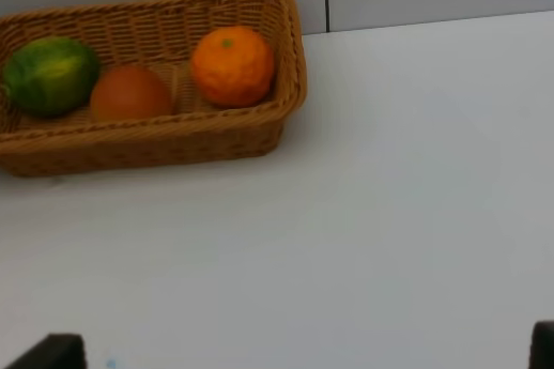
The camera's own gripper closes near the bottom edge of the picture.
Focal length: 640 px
You're trying to reach the orange-tan basket at (137,142). Move left or right? Answer: left
What distance separates the orange-tan basket at (137,142) from the camera? No need to be exact. Answer: 53cm
